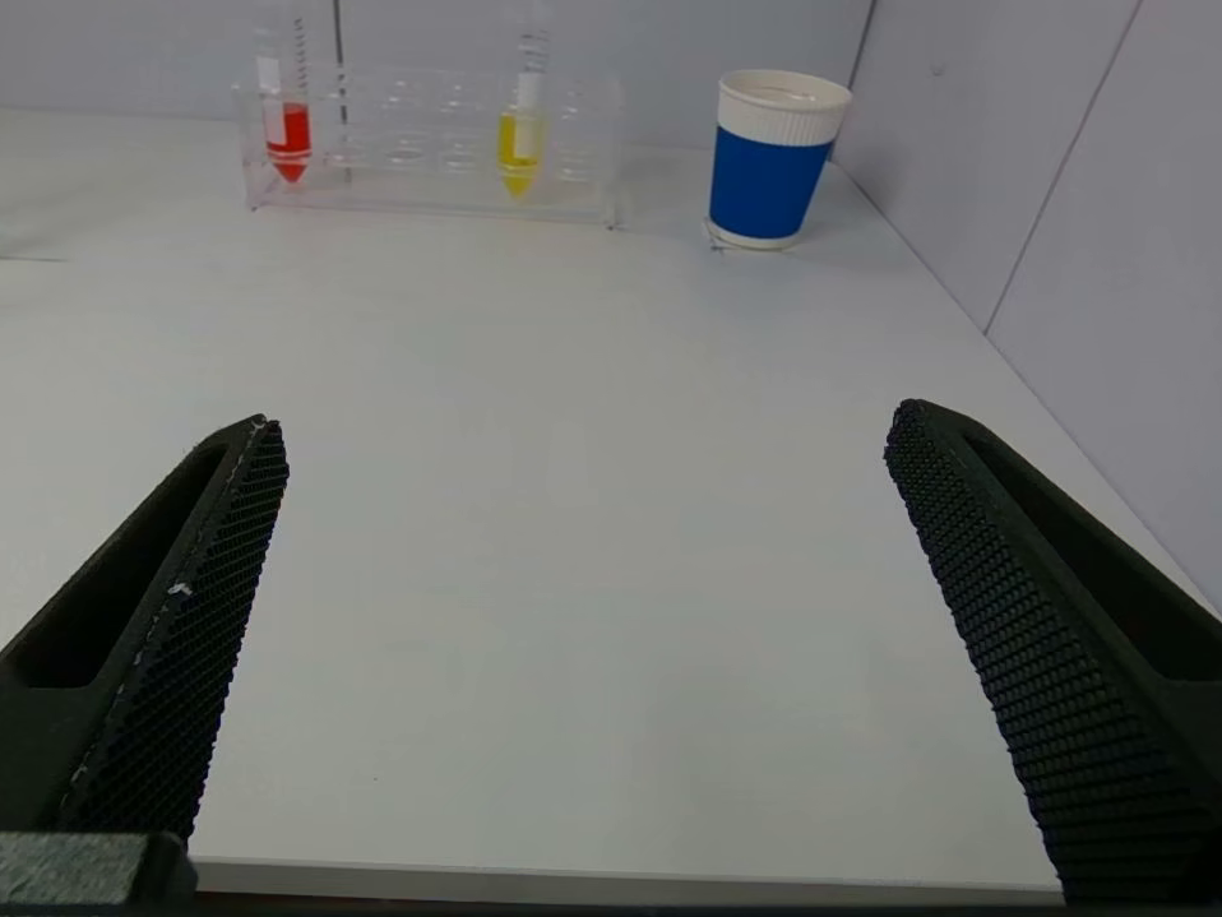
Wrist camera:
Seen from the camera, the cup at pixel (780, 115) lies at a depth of 461 mm.
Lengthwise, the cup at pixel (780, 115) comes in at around 111 mm.
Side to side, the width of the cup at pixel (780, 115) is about 63 mm.
